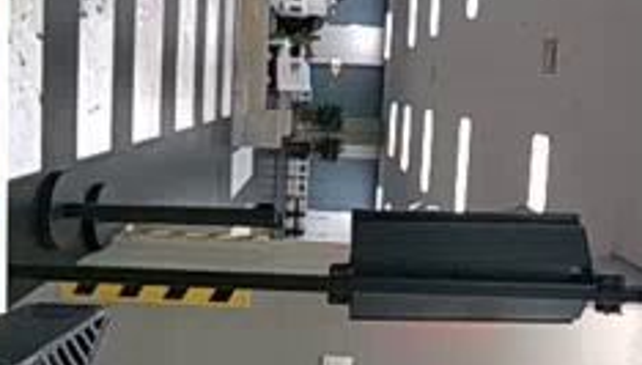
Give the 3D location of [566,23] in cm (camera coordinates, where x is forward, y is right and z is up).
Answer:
(400.6, 170.8, 110.7)

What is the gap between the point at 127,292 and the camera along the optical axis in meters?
2.494

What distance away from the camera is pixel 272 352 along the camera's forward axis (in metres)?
2.534

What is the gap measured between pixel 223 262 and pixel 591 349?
1.635 meters

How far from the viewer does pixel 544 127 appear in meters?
4.366

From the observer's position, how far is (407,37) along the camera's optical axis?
10527mm

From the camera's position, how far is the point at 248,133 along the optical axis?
714.8 centimetres

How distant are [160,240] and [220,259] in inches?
18.07

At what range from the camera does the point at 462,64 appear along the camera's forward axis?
692.9cm

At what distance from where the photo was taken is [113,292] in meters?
2.493

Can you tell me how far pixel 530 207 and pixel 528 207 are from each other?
9.3cm

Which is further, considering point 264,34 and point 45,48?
point 264,34

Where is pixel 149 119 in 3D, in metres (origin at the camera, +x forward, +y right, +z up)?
(3.584, -1.034, 0.386)

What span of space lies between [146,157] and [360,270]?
223.0 centimetres

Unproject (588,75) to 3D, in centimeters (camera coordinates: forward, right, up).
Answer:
(363.9, 167.7, 67.2)

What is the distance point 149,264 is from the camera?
2.702 metres

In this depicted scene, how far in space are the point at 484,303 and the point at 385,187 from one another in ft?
32.327

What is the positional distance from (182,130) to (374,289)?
303.5 cm

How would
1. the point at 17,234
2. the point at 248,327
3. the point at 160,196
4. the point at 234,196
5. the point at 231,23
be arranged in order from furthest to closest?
1. the point at 234,196
2. the point at 231,23
3. the point at 160,196
4. the point at 248,327
5. the point at 17,234

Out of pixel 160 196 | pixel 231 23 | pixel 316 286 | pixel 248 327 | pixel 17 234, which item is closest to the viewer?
pixel 316 286

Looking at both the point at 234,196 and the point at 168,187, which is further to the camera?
the point at 234,196

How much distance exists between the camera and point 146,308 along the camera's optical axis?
2.504 metres

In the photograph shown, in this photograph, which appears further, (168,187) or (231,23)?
(231,23)
